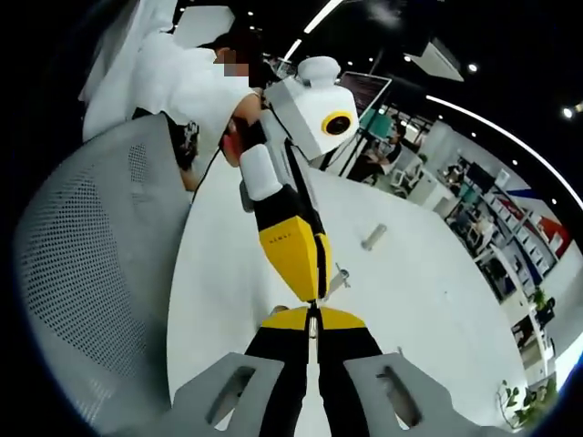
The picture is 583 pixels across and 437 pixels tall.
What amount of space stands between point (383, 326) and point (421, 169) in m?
3.52

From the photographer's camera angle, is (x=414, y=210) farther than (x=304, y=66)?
Yes

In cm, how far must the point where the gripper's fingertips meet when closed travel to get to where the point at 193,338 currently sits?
13.7

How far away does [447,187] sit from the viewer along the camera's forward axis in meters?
3.22

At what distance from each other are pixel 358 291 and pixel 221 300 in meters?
0.21

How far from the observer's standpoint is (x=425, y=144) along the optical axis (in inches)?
178.58

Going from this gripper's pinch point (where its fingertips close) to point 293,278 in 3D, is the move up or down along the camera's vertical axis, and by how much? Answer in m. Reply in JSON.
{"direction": "up", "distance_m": 0.031}

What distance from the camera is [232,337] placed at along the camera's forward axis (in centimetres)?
17.4

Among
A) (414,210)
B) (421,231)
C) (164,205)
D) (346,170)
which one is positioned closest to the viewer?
(164,205)

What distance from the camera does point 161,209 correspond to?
0.714 ft

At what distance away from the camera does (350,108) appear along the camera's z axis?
0.14 meters

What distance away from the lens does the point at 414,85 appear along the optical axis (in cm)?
131.4

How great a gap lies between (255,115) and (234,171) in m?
0.31

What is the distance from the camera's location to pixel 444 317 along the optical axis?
1.047ft

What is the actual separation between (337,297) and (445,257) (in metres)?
0.54

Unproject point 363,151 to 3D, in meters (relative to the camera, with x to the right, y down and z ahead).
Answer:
(0.772, -0.907, 2.273)

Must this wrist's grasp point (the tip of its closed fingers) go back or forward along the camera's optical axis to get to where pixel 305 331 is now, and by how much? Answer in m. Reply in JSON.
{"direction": "back", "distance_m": 0.047}

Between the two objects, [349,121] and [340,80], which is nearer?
[349,121]

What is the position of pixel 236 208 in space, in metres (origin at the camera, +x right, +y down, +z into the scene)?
(-0.121, -0.025, 0.333)

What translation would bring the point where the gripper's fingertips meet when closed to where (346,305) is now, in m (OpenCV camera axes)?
(0.061, 0.063, 0.142)

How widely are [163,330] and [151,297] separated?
0.04 meters

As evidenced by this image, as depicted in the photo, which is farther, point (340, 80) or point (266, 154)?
point (340, 80)

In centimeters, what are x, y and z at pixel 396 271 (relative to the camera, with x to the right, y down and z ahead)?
(20.3, 10.7, 37.8)

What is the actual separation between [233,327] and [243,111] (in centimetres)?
22.0

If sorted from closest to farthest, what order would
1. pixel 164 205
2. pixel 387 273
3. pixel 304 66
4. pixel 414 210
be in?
1. pixel 304 66
2. pixel 164 205
3. pixel 387 273
4. pixel 414 210

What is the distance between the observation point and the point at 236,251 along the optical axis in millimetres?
265

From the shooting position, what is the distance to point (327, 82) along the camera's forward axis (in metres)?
0.13
